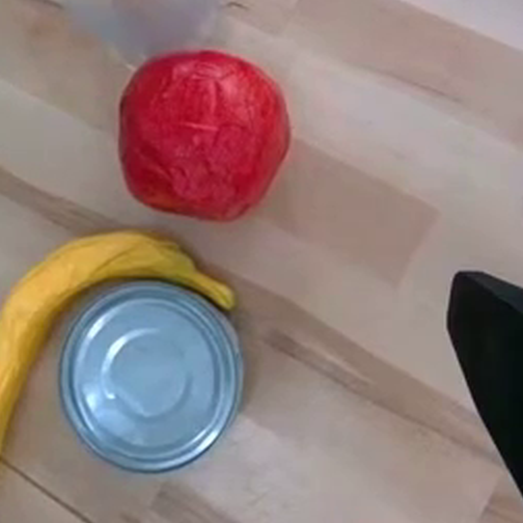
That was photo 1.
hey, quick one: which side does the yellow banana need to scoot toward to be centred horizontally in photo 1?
right
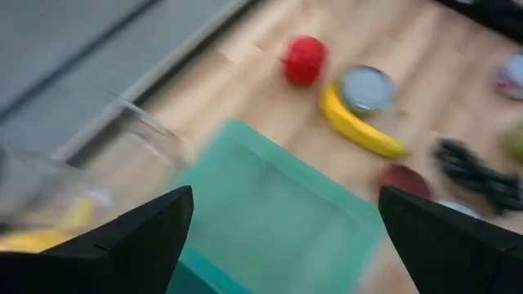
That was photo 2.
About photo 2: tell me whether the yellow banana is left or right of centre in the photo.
right
